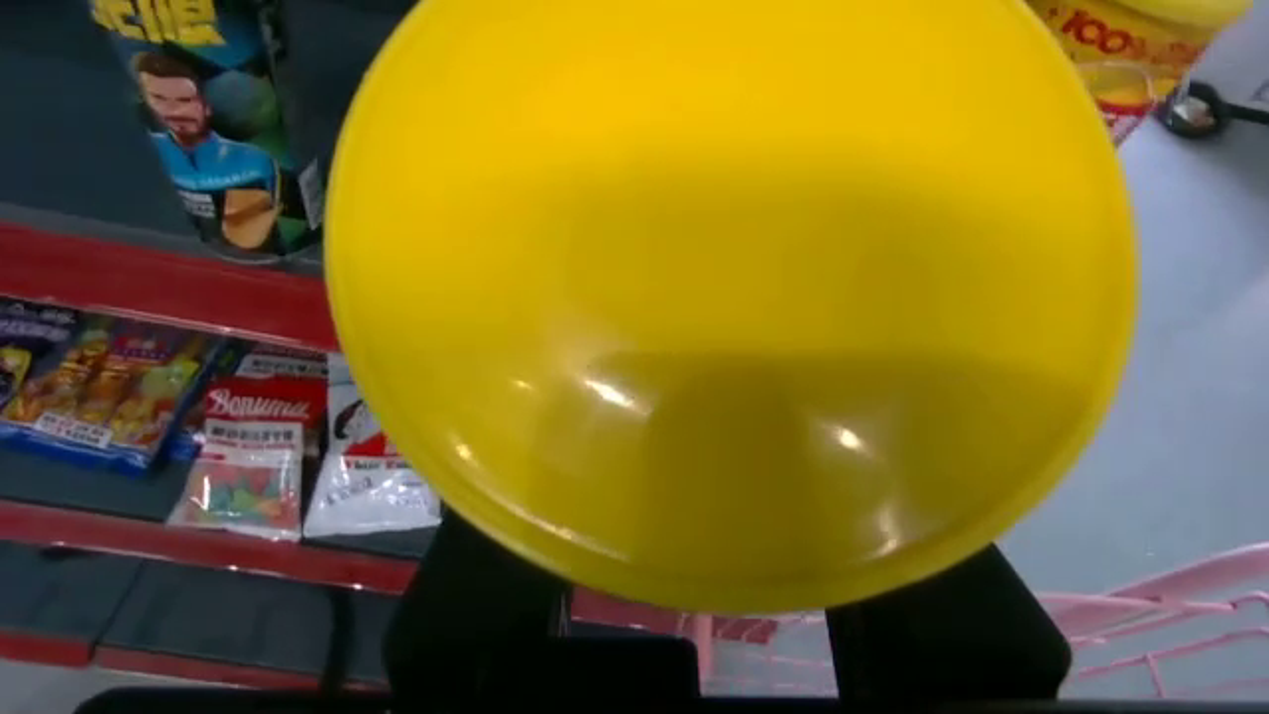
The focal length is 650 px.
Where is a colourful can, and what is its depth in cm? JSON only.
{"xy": [201, 48], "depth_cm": 25.6}
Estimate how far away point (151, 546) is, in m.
0.653
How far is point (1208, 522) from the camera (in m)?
1.277
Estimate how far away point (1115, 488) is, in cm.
130.8
